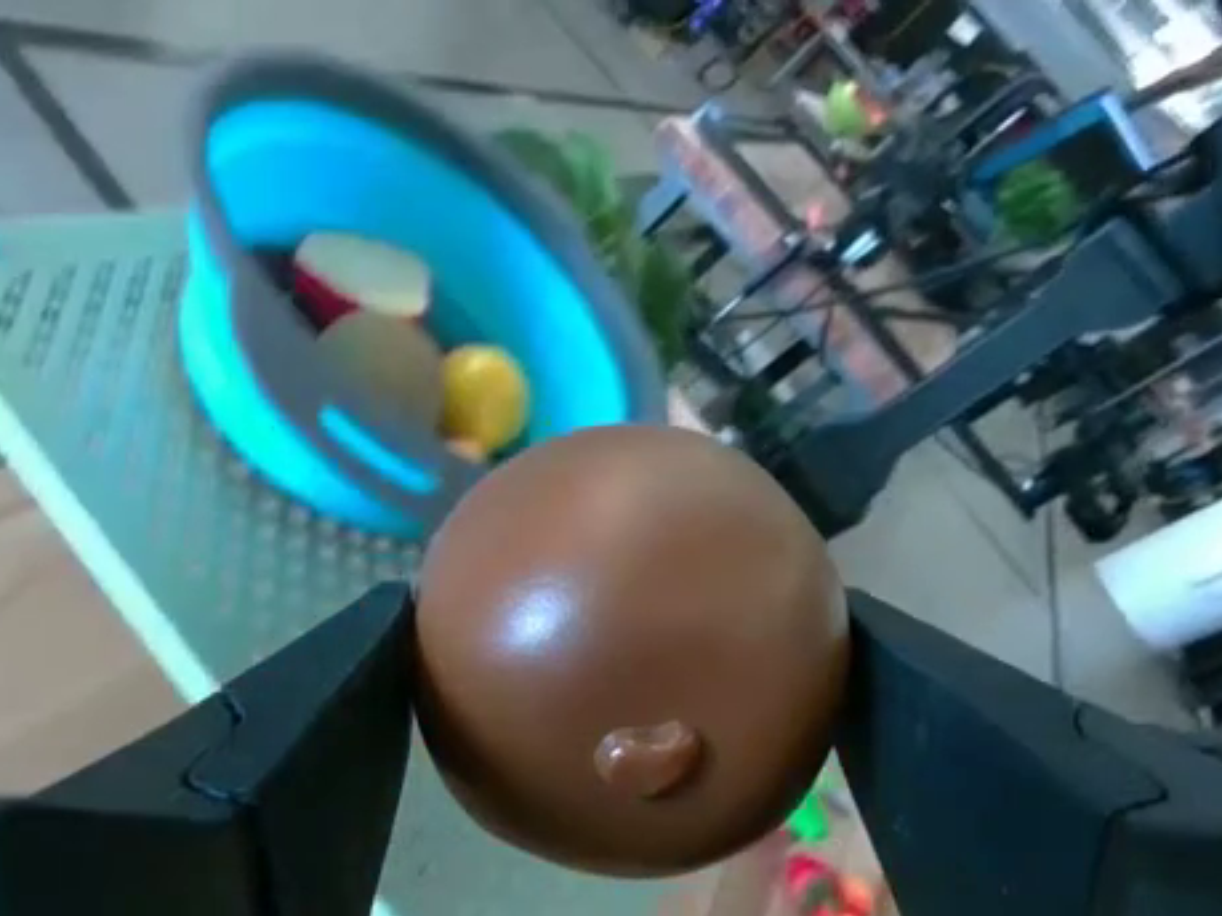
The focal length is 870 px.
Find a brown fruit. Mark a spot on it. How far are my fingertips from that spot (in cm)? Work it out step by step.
Where the fingertips would meet: at (615, 637), depth: about 11.0 cm
Brown fruit: at (629, 640), depth: about 8.2 cm
Forward = object depth - fingertip depth = 8.2 - 11.0 = -2.8 cm
Right of the fingertips: about -0.1 cm
Down from the fingertips: about -0.4 cm
Total distance = sqrt(forward^2 + right^2 + down^2) = sqrt((-2.8)^2 + (-0.1)^2 + (-0.4)^2) = 2.8 cm
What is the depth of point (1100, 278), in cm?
59.0
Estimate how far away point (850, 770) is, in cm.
9.5
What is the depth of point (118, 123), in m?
1.95
